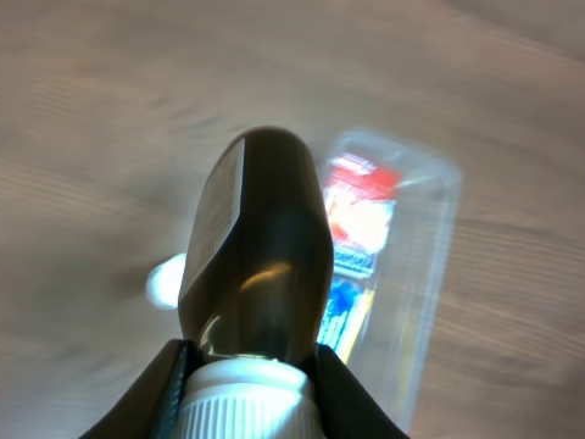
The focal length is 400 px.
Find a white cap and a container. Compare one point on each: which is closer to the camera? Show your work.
White cap: pixel (248, 401), depth ≈ 7.2 cm
Container: pixel (390, 184), depth ≈ 48.0 cm
Comparison: 7.2 < 48.0
Closer: white cap
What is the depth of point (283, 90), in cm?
46.3
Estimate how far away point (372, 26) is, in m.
0.492
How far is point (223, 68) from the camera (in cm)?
45.0
